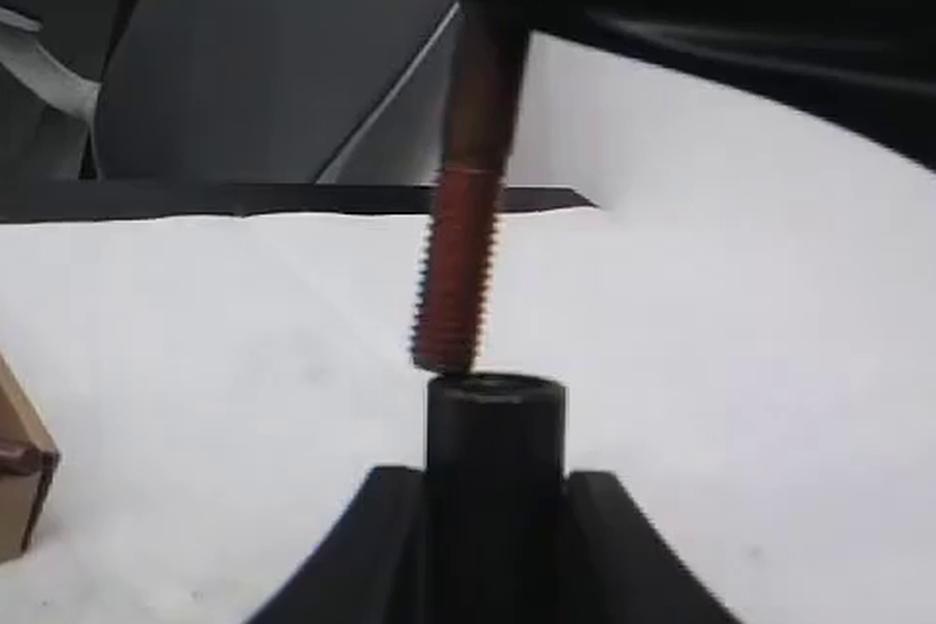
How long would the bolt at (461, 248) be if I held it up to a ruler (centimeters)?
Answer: 4.2 cm
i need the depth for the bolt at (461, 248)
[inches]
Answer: 4.6 in
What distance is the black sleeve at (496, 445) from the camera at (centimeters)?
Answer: 10.7 cm
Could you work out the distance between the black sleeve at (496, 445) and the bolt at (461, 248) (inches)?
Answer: 1.0 in
